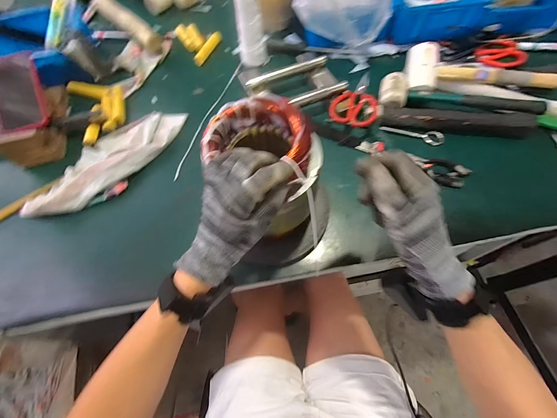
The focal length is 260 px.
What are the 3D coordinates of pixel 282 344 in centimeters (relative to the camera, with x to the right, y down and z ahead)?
(0.8, 28.7, 55.5)

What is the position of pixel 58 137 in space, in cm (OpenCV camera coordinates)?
(-43.0, -13.8, 51.2)

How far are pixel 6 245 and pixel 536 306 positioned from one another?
5.757 feet

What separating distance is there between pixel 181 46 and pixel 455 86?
0.643 m

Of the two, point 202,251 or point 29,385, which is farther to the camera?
point 29,385

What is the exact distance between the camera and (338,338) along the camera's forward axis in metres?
0.531

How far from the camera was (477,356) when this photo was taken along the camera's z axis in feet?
0.874

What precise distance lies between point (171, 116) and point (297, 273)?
0.418 meters

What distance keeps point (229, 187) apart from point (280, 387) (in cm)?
40.0

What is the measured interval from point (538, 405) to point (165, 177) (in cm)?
57.9

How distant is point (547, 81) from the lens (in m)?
0.504

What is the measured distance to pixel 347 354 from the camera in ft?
1.612

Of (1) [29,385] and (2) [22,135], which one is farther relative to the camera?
(1) [29,385]

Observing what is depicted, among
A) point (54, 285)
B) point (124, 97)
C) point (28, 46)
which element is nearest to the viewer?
point (54, 285)

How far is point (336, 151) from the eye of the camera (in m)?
0.516

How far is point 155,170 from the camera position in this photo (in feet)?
1.645

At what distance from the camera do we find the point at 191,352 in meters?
0.977

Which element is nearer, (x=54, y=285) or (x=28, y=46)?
(x=54, y=285)

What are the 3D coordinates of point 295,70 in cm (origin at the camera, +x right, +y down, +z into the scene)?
(3.6, -28.8, 55.0)

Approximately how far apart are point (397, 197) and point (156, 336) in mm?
266

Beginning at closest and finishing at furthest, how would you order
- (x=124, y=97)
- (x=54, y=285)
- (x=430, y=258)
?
(x=430, y=258) < (x=54, y=285) < (x=124, y=97)

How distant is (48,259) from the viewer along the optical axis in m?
0.416

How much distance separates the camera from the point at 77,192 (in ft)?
1.452
